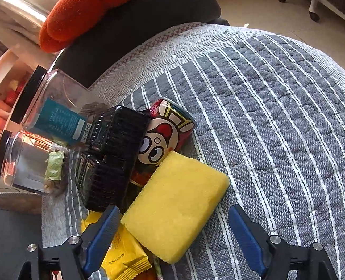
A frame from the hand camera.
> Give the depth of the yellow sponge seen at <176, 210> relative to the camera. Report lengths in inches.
4.5
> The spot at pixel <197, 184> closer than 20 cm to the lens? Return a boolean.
True
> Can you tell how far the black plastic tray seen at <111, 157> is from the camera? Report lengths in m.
0.139
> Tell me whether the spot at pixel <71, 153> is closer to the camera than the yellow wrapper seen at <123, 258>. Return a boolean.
False
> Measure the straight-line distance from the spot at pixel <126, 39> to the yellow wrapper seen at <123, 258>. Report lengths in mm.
390
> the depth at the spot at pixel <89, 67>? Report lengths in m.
0.339
